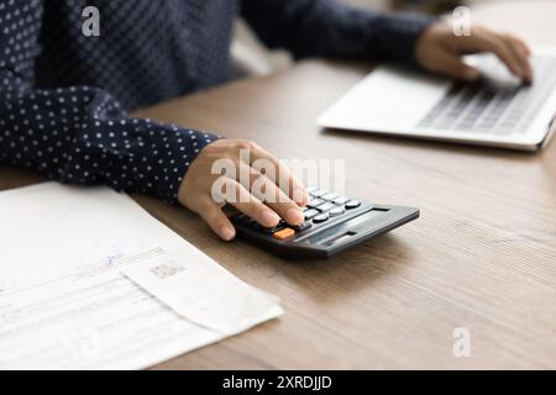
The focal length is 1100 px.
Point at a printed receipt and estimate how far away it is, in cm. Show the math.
Pixel: (203, 291)
Edges: (127, 263), (274, 316)
Apparent size = sqrt((274 - 127)^2 + (316 - 263)^2) = 156 px
Real size ≈ 13.5 cm
Distance from the camera = focal length * real size / apparent size = 1100 * 13.5 / 156 = 95.2 cm
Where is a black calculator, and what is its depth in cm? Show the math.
Pixel: (325, 227)
Edges: (239, 235), (417, 212)
Apparent size = sqrt((417 - 239)^2 + (235 - 212)^2) = 179 px
Real size ≈ 16.7 cm
Distance from the camera = focal length * real size / apparent size = 1100 * 16.7 / 179 = 102.6 cm
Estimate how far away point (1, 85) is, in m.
1.235
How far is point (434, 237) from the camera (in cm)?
104.4
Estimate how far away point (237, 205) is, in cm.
105.7
